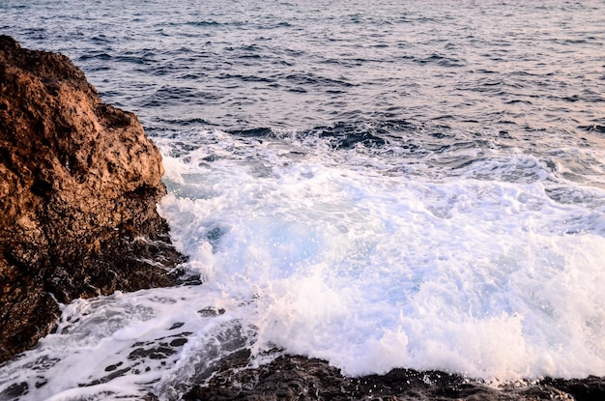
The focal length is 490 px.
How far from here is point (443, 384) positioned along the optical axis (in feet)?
11.7

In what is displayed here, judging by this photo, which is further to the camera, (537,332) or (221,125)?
(221,125)

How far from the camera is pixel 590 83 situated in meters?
12.7

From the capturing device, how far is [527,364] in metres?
3.72

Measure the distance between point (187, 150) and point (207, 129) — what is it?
1.41m

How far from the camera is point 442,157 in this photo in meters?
8.46

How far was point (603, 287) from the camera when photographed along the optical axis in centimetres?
445

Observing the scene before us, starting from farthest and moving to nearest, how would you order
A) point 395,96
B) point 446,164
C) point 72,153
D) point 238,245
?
point 395,96
point 446,164
point 238,245
point 72,153

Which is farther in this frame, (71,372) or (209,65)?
(209,65)

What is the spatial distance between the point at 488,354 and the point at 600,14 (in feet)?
88.2

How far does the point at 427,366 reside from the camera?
375 centimetres

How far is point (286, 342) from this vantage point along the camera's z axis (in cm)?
406

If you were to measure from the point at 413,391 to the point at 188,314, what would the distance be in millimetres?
2077

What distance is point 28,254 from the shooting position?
13.6ft

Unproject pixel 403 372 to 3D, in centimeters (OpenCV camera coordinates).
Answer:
(77, 130, 370)

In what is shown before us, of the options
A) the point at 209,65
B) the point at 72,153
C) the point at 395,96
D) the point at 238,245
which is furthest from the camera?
the point at 209,65

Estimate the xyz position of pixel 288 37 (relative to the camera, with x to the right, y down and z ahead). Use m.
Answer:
(-0.59, -6.87, 20.53)

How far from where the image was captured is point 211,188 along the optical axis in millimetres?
6844

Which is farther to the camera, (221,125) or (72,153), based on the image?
(221,125)

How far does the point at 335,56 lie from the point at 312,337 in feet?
46.3

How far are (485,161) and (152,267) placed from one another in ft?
18.5

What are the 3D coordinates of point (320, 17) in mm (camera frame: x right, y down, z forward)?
(949, -9698, 25922)

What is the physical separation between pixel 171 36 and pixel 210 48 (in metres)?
3.59
